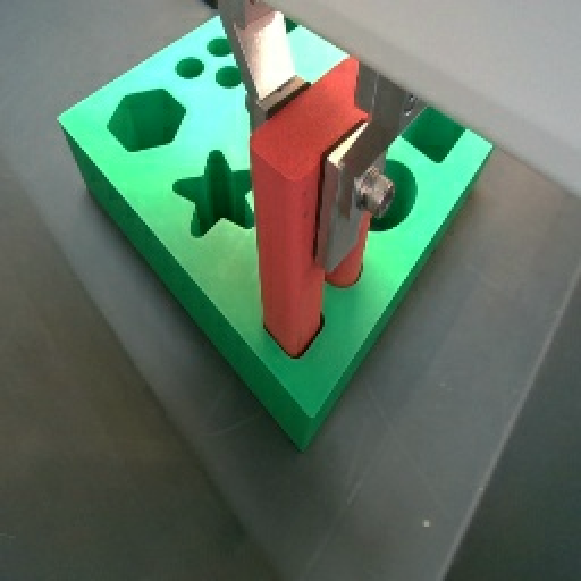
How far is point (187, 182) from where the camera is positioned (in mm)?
230

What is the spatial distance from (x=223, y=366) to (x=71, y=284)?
0.108 meters

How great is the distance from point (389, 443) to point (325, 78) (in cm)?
16.0

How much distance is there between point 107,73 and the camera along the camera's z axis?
0.353m

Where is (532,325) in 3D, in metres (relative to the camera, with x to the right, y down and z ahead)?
(0.179, 0.018, 0.253)

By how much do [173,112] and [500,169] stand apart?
287 millimetres

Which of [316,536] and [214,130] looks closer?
[316,536]

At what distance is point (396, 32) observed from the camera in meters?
0.070

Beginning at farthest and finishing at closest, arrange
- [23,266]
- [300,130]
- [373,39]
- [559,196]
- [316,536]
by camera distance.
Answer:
[559,196]
[23,266]
[316,536]
[300,130]
[373,39]

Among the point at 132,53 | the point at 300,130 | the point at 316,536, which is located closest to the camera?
the point at 300,130

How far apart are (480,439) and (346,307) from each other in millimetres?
110

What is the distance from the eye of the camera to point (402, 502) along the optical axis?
0.201 meters

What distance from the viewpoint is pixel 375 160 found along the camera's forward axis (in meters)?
0.107

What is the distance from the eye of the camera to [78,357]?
0.192 m

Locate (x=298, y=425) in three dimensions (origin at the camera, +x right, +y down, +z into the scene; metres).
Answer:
(0.008, 0.052, 0.186)

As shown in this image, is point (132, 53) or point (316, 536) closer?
point (316, 536)

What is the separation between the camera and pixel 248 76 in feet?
0.400

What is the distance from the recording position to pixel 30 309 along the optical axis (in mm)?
194

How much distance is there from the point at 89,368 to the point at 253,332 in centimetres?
9.1

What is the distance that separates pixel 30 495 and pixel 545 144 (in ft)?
0.567

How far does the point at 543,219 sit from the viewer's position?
29.8 cm

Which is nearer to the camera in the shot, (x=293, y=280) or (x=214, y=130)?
(x=293, y=280)

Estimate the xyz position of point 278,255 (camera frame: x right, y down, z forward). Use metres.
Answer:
(-0.002, -0.011, 0.138)
